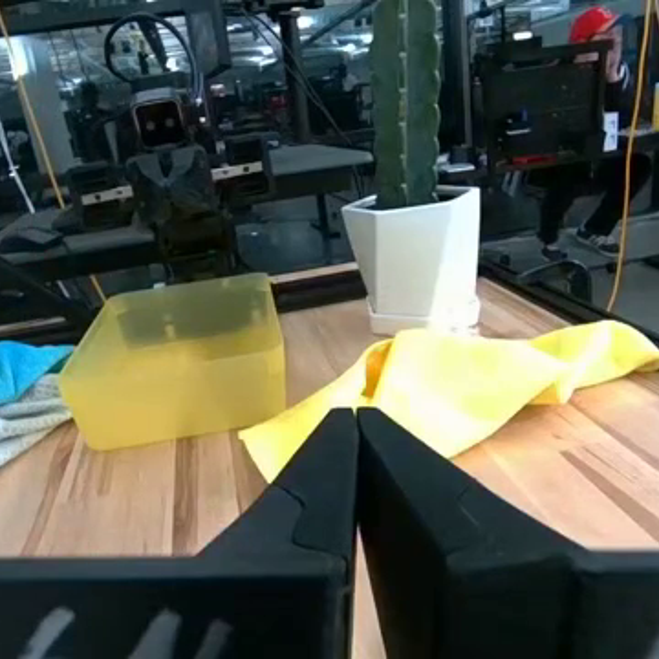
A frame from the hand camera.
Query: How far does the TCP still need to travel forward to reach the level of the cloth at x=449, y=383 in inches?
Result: 12.4 inches
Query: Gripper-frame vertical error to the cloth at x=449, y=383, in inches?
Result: Down: 5.5 inches
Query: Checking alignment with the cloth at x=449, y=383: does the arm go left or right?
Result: Right
